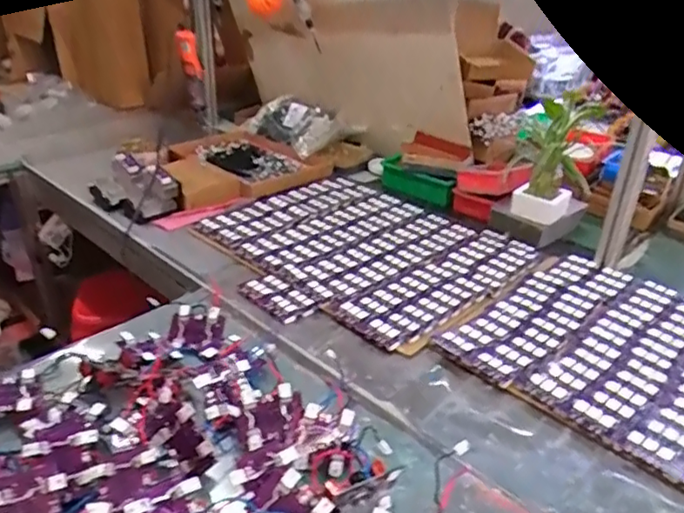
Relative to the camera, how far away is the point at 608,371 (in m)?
0.952

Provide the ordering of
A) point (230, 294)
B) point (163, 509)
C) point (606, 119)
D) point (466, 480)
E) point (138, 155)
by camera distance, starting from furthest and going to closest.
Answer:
point (606, 119) → point (138, 155) → point (230, 294) → point (466, 480) → point (163, 509)

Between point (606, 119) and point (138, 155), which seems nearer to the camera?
point (138, 155)

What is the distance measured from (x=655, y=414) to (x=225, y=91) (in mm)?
1682

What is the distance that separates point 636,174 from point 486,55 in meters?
0.698

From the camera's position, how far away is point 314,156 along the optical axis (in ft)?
5.551

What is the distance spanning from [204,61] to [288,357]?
117.5 cm

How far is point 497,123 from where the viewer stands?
1548 millimetres

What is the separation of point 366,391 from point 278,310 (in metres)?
0.265

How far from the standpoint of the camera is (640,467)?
81.2 cm

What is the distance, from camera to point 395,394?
0.923 m

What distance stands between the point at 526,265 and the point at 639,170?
0.284 meters

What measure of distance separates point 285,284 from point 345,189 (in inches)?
18.60

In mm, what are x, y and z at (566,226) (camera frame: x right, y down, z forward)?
(528, -71, 1382)

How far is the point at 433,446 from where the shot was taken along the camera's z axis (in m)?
0.845

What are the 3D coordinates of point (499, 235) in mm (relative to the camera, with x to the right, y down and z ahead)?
(369, -50, 1379)

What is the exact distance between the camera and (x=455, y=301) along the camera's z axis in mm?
1127

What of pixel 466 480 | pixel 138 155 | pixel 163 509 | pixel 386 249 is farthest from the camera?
pixel 138 155

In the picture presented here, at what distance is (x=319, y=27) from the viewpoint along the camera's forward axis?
5.085 feet

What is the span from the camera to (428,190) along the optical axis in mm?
1519

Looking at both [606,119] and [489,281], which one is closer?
[489,281]

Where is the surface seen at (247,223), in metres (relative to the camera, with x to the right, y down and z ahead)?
(-0.224, -0.077, 1.392)

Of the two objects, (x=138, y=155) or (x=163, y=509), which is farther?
(x=138, y=155)
